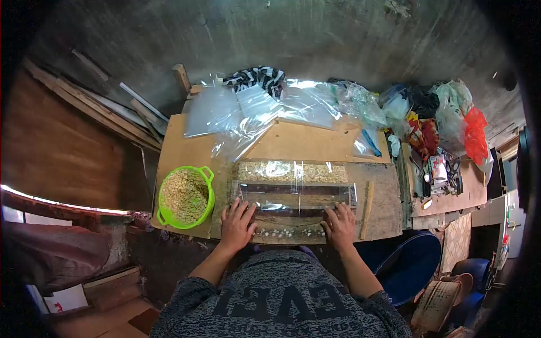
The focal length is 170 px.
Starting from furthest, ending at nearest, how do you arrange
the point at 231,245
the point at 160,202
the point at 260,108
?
the point at 260,108, the point at 160,202, the point at 231,245

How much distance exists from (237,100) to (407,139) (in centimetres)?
82.7

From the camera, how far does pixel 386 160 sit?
62.5 cm

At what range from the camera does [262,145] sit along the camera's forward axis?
66.2 centimetres

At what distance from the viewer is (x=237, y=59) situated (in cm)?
64.6

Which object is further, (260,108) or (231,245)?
(260,108)

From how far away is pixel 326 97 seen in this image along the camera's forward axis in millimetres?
707

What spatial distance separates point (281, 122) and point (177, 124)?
473 millimetres

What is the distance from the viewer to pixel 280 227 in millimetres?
552

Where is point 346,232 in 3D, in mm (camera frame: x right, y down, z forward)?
(243, 190, 454)

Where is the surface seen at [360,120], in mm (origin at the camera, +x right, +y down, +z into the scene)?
(429, -215, 675)

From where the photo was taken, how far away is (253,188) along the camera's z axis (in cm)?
58.8

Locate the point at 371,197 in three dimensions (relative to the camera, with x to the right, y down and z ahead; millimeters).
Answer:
(400, 110, 559)

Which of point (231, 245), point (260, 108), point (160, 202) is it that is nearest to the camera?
point (231, 245)

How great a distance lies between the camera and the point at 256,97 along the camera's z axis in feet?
2.383

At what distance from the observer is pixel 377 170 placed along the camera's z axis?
588 millimetres

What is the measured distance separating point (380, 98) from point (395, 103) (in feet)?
0.298

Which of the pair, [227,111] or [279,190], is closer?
[279,190]

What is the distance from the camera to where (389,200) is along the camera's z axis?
21.74 inches

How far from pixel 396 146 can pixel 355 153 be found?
0.254 meters

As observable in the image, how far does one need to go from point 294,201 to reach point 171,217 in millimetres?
429

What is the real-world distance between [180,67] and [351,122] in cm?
82.9
